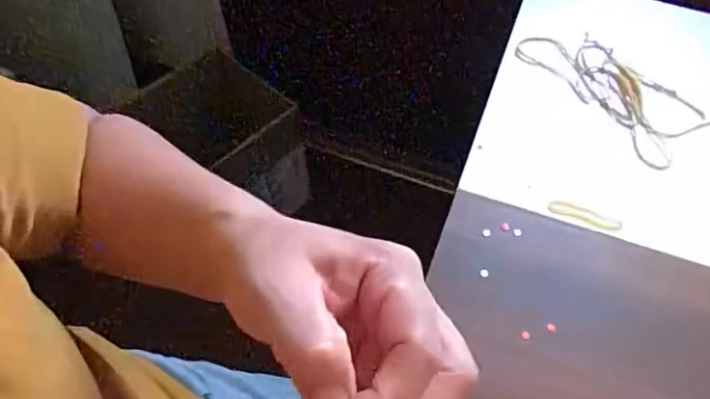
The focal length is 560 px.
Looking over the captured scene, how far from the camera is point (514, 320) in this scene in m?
0.361

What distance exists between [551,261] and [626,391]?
95 millimetres

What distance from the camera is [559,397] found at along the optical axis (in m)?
0.336

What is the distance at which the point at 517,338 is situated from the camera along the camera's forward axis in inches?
13.81

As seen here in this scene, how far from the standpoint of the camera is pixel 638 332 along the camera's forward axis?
1.160 feet

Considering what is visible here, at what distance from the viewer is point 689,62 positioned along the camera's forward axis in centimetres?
53.2

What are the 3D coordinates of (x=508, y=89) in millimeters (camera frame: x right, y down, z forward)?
(133, -96, 478)

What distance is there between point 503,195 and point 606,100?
14.3 centimetres

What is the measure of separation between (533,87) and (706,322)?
23.0 centimetres

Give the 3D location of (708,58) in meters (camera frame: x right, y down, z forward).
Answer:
(0.349, -0.140, 0.532)

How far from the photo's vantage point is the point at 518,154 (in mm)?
439

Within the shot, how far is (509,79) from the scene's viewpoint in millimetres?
486

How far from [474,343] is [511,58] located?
27.3 centimetres

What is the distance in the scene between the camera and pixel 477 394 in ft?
1.106

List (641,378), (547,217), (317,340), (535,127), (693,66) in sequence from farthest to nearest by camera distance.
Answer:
(693,66) → (535,127) → (547,217) → (641,378) → (317,340)

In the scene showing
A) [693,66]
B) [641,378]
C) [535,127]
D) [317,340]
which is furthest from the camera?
[693,66]

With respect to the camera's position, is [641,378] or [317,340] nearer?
[317,340]

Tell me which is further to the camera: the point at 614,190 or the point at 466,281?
the point at 614,190

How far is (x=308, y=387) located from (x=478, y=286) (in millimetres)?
213

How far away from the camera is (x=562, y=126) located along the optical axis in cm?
45.3

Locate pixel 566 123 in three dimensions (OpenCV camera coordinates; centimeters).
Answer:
(17.5, -6.3, 45.5)

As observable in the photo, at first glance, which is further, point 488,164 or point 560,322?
point 488,164

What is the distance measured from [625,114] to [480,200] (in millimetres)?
164
